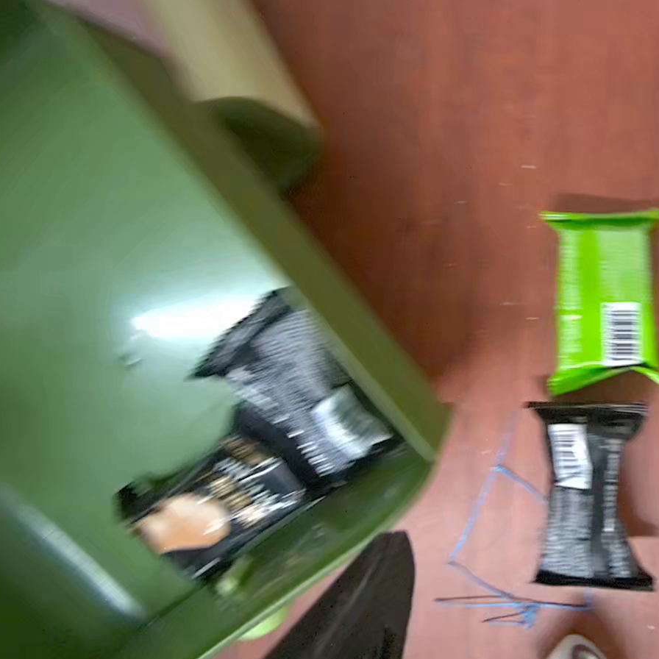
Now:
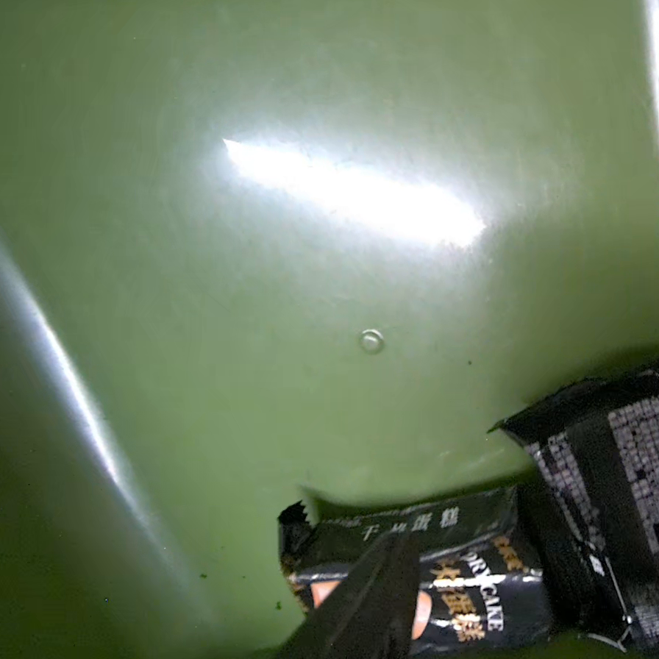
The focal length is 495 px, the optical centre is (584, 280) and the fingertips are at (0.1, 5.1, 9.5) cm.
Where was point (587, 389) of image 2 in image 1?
[247, 328]
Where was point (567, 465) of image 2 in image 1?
[250, 380]
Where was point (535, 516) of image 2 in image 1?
[246, 420]
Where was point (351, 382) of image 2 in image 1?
[125, 390]
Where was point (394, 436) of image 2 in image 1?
[168, 414]
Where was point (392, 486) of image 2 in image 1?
[185, 448]
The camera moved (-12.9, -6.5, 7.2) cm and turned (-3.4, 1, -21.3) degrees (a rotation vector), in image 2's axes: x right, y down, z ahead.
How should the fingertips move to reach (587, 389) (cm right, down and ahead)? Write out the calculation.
Same point in image 1: (247, 328)
Lens distortion: small
With the camera's turn undone = (247, 328) rotated by (3.4, -1, 21.3) degrees = (244, 170)
Shift in x = 244 − 587 = -343 px
Pixels from centre = 244 − 584 = -340 px
Depth = (focal length × move right − pixels from centre × move ahead) ÷ shift = (495 × (-12.9) − (-340) × 7.2) ÷ (-343) = (-6385.5 − (-2448)) ÷ (-343) = -3937.5 ÷ (-343) = 11.5 cm
Right of the camera = (x − centre x) × depth ÷ focal length = (587 − 584) × 11.5 ÷ 495 = 0.1 cm
Down from the camera = (y − centre y) × depth ÷ focal length = (389 − 280) × 11.5 ÷ 495 = 2.5 cm
From the fingertips = (right, down, depth) − fingertips = (0.1, 2.5, 11.5) − (0.1, 5.1, 9.5) = (0.0, -2.6, 2.0) cm
Is that point where the fingertips would close? no
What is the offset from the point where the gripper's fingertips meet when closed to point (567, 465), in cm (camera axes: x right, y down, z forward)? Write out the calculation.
Same point in image 1: (250, 380)
Lens distortion: small
With the camera's turn undone = (250, 380) rotated by (3.4, -1, 21.3) degrees = (230, 221)
Shift in x = 230 − 567 = -337 px
Pixels from centre = 230 − 584 = -354 px
Depth = (focal length × move right − pixels from centre × move ahead) ÷ shift = (495 × (-12.9) − (-354) × 7.2) ÷ (-337) = (-6385.5 − (-2548.8)) ÷ (-337) = -3836.7 ÷ (-337) = 11.4 cm
Right of the camera ≈ -0.4 cm
Down from the camera ≈ 4.0 cm
From the fingertips = (right, down, depth) − fingertips = (-0.4, 4.0, 11.4) − (0.1, 5.1, 9.5) = (-0.5, -1.1, 1.9) cm
Is that point where the fingertips would close? no
